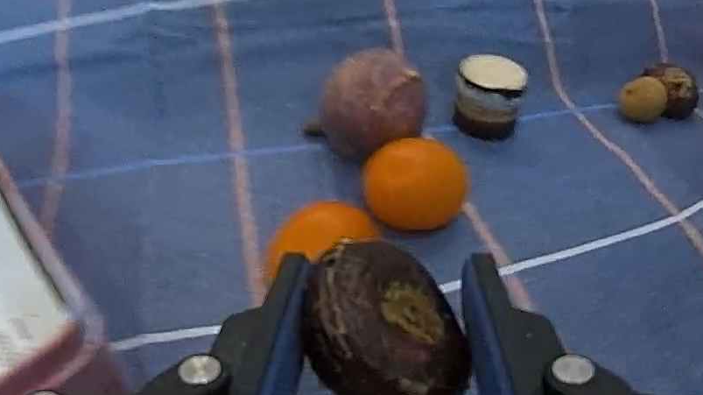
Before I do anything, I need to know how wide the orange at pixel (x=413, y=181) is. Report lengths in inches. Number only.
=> 1.6
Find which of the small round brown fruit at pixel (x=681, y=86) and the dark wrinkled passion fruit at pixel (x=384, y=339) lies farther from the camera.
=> small round brown fruit
